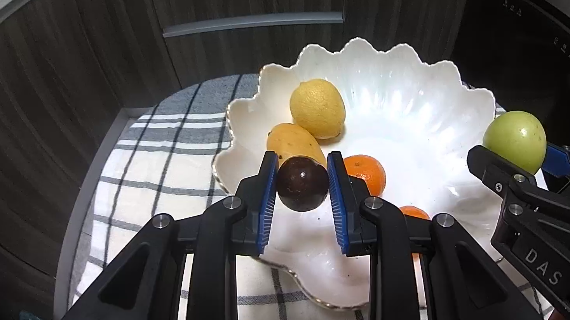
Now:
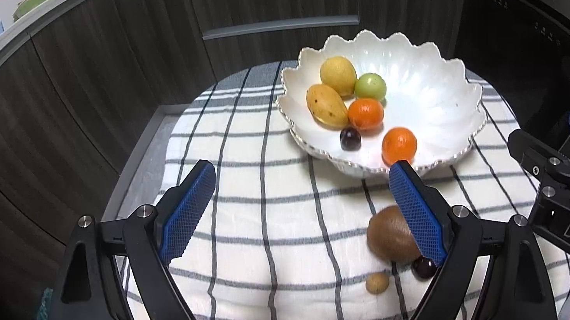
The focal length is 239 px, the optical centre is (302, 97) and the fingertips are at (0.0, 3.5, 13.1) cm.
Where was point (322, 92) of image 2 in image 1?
[290, 141]
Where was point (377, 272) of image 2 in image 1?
out of view
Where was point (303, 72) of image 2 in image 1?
[265, 102]
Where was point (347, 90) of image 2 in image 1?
[329, 133]
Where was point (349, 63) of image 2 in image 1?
[333, 89]
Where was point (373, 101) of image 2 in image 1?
[370, 159]
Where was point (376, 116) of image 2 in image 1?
[376, 184]
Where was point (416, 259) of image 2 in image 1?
out of view
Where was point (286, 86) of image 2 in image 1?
[234, 131]
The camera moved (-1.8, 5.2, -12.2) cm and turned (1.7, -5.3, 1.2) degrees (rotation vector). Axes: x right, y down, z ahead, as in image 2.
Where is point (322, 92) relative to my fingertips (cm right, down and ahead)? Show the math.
Same point in image 1: (290, 141)
Lens distortion: small
Without the rotation = (290, 141) rotated by (-1.7, 5.3, -1.2) degrees = (313, 148)
Parallax in y = 148 − 92 = 56 px
Pixels from centre = 148 − 97 = 51 px
Depth = (focal length × move down − pixels from centre × move ahead) ÷ parallax = (239 × 5.2 − 51 × (-12.2)) ÷ 56 = (1242.8 − (-622.2)) ÷ 56 = 1865 ÷ 56 = 33.3 cm
Right of the camera = (x − centre x) × depth ÷ focal length = (322 − 302) × 33.3 ÷ 239 = 2.8 cm
Down from the camera = (y − centre y) × depth ÷ focal length = (92 − 97) × 33.3 ÷ 239 = -0.7 cm
From the fingertips = (right, down, depth) − fingertips = (2.8, -0.7, 33.3) − (0.0, 3.5, 13.1) = (2.8, -4.2, 20.2) cm
Between the fingers? no
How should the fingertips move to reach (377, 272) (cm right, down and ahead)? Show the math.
Same point in image 1: out of view, so can't triangulate
Depth ≈ 17.2 cm
Right of the camera ≈ 7.0 cm
Down from the camera ≈ 16.4 cm
From the fingertips = (right, down, depth) − fingertips = (7.0, 16.4, 17.2) − (0.0, 3.5, 13.1) = (7.0, 12.9, 4.1) cm
Between the fingers? no
